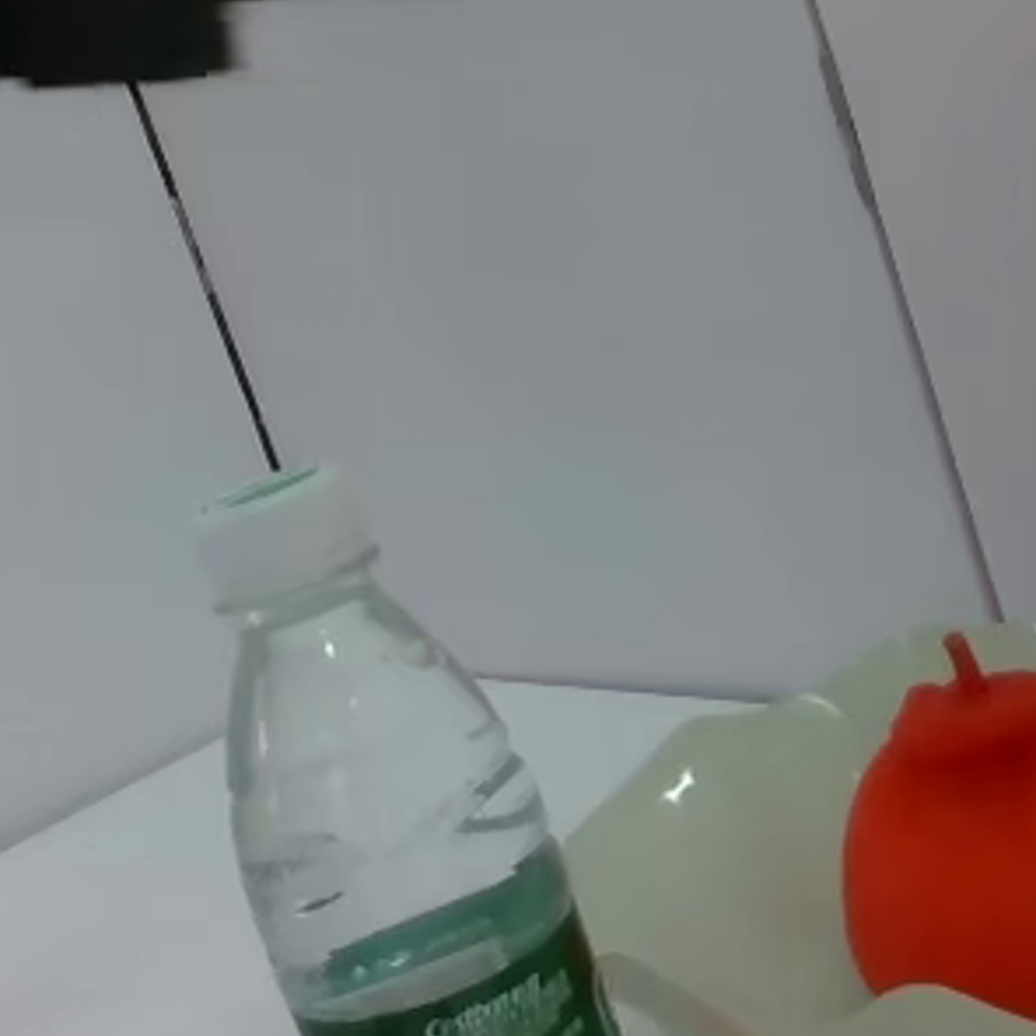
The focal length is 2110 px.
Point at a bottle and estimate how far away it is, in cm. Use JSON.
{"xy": [397, 852], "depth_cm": 39.1}
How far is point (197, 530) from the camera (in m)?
0.394
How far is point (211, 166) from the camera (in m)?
0.895
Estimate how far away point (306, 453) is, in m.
0.933
